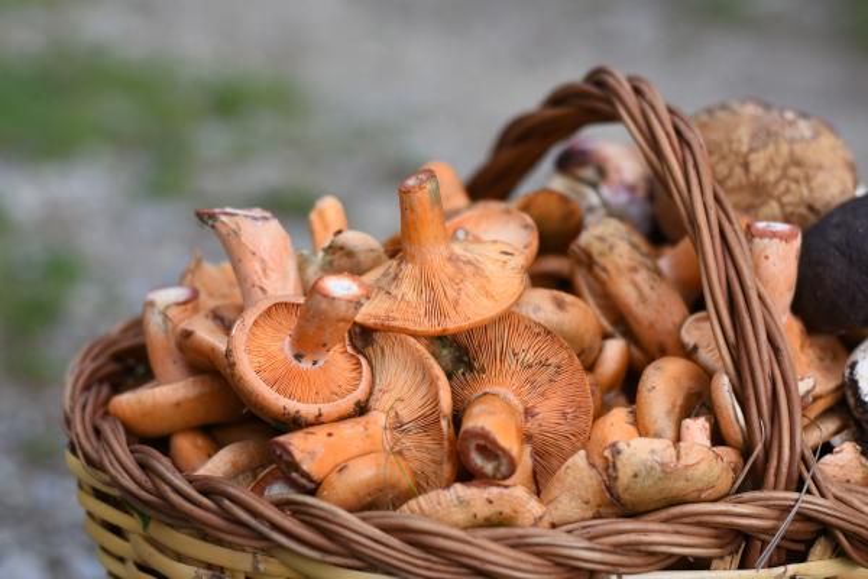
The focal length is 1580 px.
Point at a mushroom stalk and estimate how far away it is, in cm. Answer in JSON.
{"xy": [329, 446], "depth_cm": 70.9}
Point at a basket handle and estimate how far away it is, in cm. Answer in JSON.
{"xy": [705, 230], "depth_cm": 73.8}
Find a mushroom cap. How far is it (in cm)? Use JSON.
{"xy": [530, 385], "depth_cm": 76.0}
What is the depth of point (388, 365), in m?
0.749
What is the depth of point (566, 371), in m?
0.757
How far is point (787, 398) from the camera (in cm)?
70.4
